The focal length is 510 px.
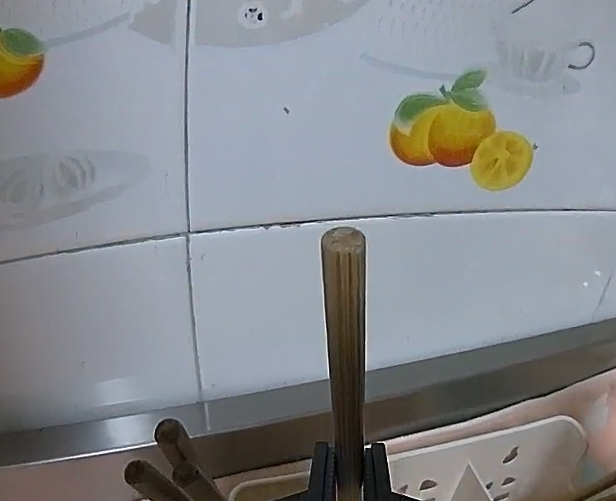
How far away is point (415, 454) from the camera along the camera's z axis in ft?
0.762

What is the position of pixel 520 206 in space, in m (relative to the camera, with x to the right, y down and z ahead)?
(0.131, -0.030, 0.300)

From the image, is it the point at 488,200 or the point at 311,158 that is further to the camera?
the point at 488,200

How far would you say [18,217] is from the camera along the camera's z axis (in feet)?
0.670

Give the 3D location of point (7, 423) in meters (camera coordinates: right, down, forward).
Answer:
(-0.178, 0.092, 0.248)

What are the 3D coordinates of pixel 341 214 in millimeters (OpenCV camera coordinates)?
(17, -19, 262)

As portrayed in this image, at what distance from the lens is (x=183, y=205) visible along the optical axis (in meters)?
0.231

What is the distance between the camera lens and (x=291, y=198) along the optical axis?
248mm

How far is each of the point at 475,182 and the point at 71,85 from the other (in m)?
0.214

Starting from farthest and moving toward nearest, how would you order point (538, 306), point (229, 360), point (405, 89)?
point (538, 306) > point (229, 360) > point (405, 89)

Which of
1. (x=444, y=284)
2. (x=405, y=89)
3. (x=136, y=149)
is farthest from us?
(x=444, y=284)

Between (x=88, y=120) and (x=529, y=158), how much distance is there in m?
0.239

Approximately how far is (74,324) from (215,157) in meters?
0.110

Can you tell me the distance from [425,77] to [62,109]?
0.547ft

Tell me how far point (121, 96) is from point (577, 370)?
38.2cm

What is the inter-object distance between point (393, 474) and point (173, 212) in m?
0.165

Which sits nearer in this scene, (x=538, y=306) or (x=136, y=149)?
(x=136, y=149)

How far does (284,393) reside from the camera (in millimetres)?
300

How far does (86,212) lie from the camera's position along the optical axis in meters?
0.216

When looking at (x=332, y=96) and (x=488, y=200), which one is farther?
(x=488, y=200)

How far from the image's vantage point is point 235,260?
0.254m

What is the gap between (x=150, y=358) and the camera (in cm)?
26.4

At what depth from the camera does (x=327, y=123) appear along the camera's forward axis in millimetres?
235
